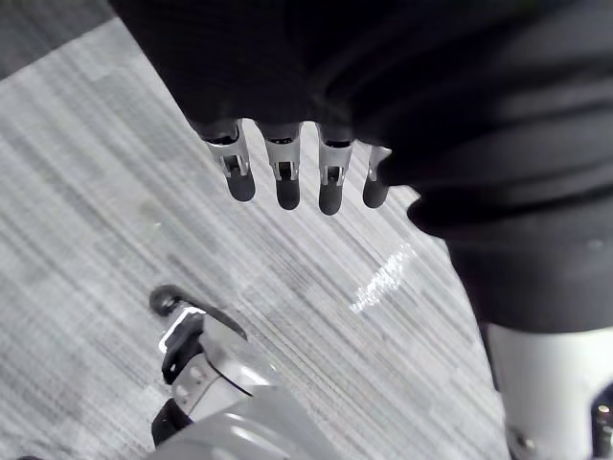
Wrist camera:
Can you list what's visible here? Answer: There are four dark-tipped metallic fingers, a silvery jointed part with a dark rounded tip, a bulky black shape with a pale section below it, and a streaked grey floor.
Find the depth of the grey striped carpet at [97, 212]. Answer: 0.519 metres
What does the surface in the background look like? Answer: It is a light grey surface with darker streaks running diagonally, like a striped carpet or floor.
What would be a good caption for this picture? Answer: A robot's wrist camera looks past its black and metallic hand toward a grey streaked floor.
